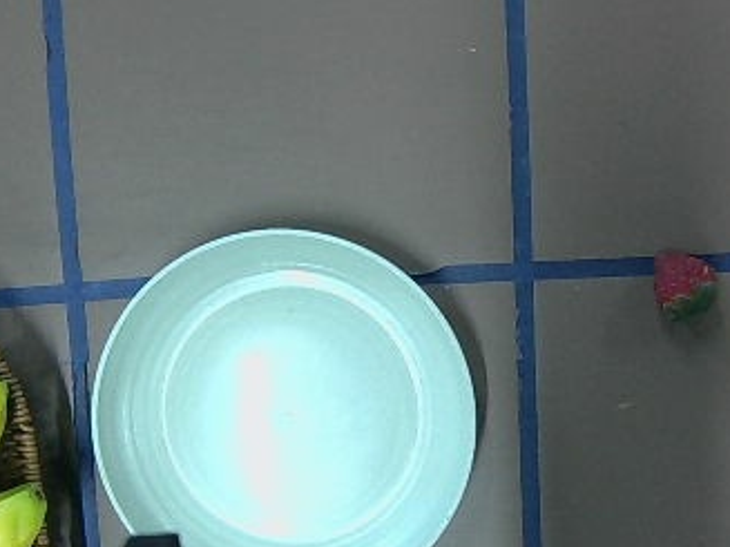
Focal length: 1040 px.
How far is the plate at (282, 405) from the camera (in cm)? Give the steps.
True size ≈ 19.6 cm
Edges: (92, 420), (474, 420)
Apparent size = 474 − 92 = 382 px
Depth = focal length × true size ÷ apparent size = 1040 × 19.6 ÷ 382 = 53.4 cm
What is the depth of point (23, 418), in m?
0.52
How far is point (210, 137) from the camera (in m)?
0.54
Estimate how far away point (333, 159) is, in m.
0.54
